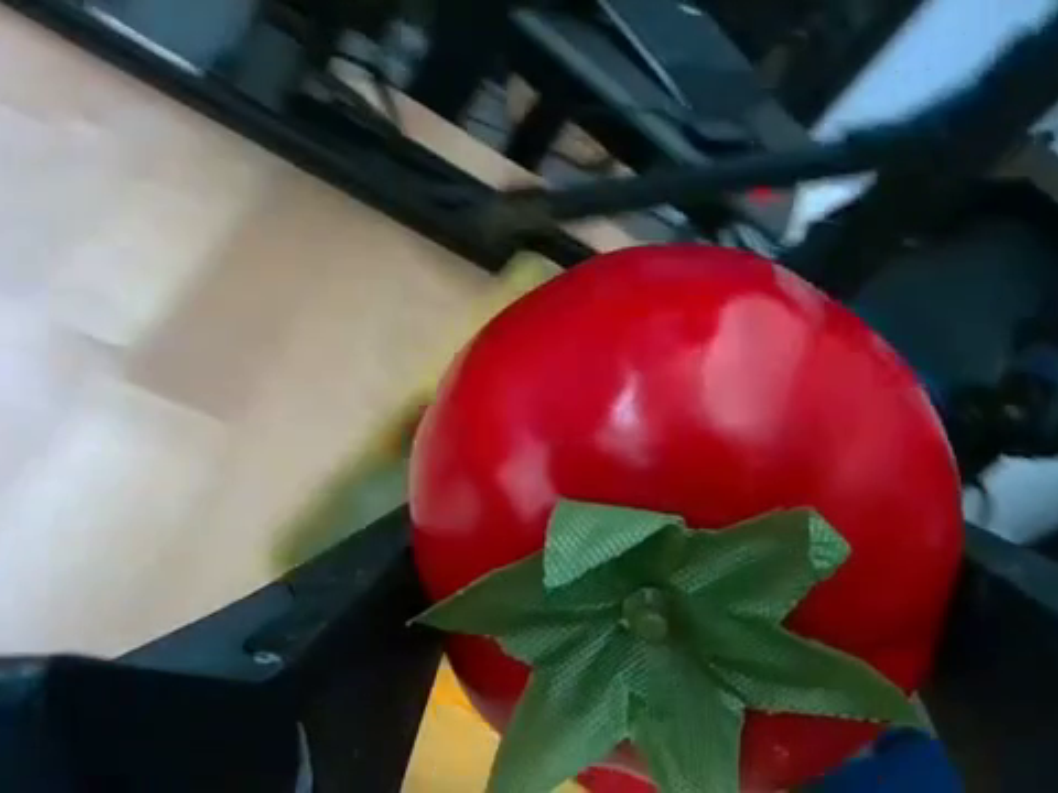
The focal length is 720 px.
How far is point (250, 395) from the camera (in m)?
0.30
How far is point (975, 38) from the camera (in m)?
2.64
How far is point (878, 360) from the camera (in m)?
0.08
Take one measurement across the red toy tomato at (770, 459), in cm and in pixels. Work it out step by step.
Actual size ≈ 6.0 cm
Edges: (440, 396), (960, 496)
Apparent size = √((960 − 440)² + (496 − 396)²) = 530 px
